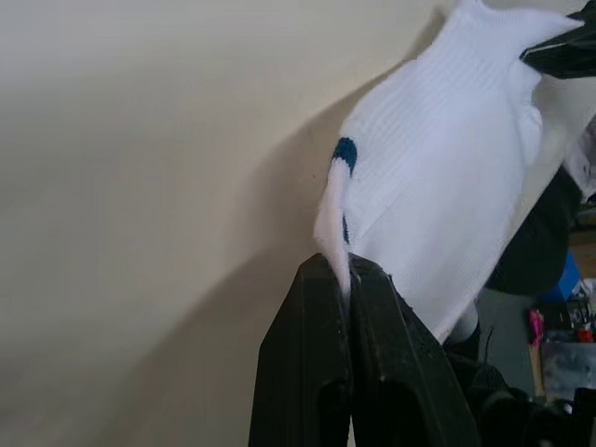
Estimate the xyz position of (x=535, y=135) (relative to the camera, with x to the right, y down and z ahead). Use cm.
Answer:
(13.3, -4.9, 20.3)

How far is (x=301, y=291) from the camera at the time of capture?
7.1 centimetres

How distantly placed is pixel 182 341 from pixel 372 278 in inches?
1.79

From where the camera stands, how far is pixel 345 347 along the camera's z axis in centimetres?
6.2

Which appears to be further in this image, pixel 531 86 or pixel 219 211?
pixel 531 86

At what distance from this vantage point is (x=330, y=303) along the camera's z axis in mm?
68

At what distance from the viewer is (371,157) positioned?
0.346 feet

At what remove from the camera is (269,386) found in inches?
2.31

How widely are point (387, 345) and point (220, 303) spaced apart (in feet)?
0.146

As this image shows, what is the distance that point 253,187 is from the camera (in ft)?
0.327

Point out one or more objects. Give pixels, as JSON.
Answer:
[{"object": "white sock", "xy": [446, 177]}]

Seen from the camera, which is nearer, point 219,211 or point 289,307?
point 289,307

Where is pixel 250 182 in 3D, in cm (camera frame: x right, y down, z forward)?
(-1.3, -1.1, 9.9)

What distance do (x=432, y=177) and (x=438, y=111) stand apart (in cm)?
2.6

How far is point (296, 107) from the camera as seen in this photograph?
0.112m

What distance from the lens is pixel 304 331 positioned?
6.3 centimetres

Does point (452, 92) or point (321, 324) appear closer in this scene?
point (321, 324)

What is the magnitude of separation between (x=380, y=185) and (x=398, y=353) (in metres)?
0.058
